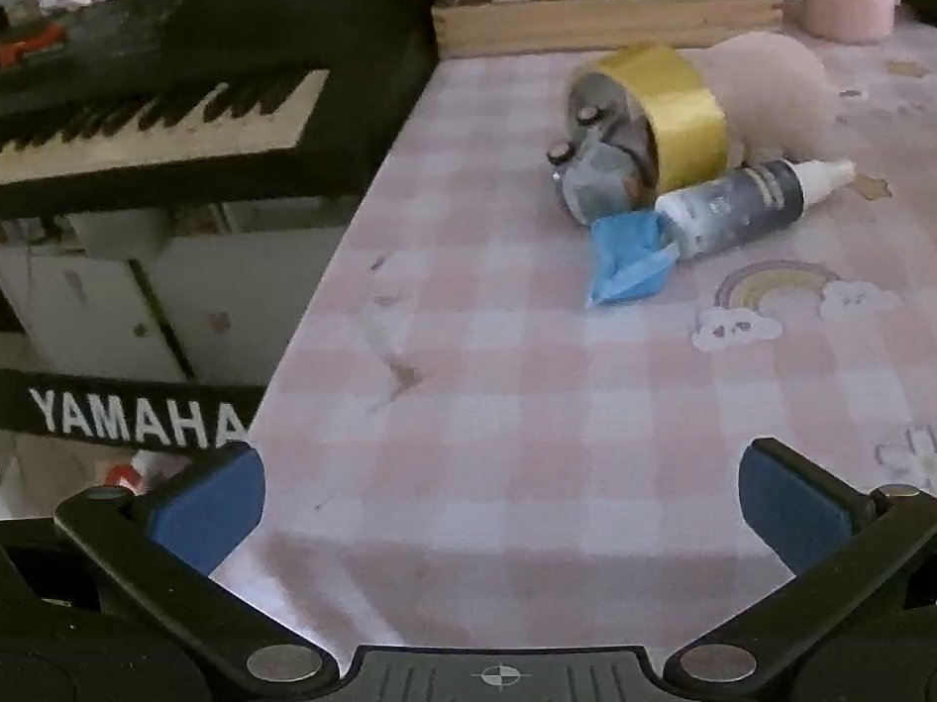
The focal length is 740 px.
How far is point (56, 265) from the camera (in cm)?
108.9
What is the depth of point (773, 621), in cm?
6.5
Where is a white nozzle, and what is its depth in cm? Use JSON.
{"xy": [750, 205], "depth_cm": 33.9}
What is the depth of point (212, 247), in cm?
104.5
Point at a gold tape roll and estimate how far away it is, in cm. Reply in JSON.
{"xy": [666, 111], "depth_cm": 33.8}
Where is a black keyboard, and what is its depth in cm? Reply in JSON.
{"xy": [106, 111], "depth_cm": 59.8}
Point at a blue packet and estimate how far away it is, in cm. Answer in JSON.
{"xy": [626, 259], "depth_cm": 32.9}
